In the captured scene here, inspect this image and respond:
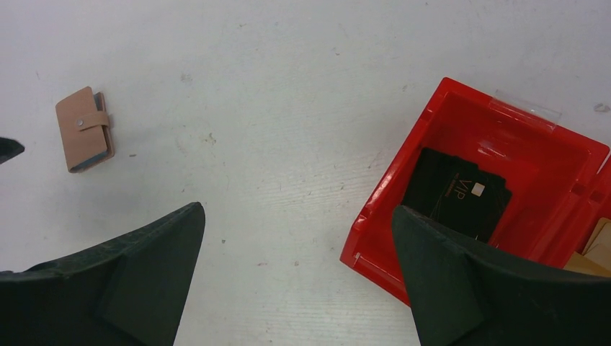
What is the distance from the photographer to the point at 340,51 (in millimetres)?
357

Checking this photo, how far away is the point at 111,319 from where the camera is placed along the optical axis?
76mm

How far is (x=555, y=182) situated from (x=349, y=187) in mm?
174

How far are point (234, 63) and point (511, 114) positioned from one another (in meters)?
0.311

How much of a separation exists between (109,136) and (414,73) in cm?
41.3

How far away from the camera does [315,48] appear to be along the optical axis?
36.7cm

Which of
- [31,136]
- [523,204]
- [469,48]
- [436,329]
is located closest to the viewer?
[436,329]

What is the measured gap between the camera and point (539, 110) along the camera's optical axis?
288 mm

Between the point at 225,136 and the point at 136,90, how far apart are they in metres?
0.166

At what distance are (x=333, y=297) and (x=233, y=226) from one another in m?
0.140

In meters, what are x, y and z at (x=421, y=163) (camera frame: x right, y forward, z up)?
(0.117, 0.309, 0.009)

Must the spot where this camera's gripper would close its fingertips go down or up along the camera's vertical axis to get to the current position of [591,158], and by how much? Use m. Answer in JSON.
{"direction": "up", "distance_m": 0.027}

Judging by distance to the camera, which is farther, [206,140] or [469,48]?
[206,140]

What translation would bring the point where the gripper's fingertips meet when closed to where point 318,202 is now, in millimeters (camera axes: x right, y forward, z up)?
(20, 194, -14)

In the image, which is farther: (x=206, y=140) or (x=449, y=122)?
(x=206, y=140)

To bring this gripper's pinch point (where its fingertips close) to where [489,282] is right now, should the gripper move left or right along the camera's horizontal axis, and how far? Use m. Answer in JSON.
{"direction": "right", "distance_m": 0.047}

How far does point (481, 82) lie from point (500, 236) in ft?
0.488

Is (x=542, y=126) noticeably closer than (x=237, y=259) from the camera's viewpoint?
Yes

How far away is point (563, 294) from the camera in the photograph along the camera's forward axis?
2.05 inches

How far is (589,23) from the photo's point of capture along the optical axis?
0.939 ft

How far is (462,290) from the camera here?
84 millimetres

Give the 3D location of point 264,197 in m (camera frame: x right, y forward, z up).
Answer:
(-0.045, 0.363, -0.029)

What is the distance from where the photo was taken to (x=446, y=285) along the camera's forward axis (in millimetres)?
94

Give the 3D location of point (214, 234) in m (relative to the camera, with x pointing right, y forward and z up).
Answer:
(-0.107, 0.377, -0.075)

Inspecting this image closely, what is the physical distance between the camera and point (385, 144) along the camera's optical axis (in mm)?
329

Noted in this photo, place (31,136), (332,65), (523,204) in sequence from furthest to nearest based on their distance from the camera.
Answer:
(31,136)
(332,65)
(523,204)

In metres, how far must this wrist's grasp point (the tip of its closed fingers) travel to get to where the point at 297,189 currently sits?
0.203
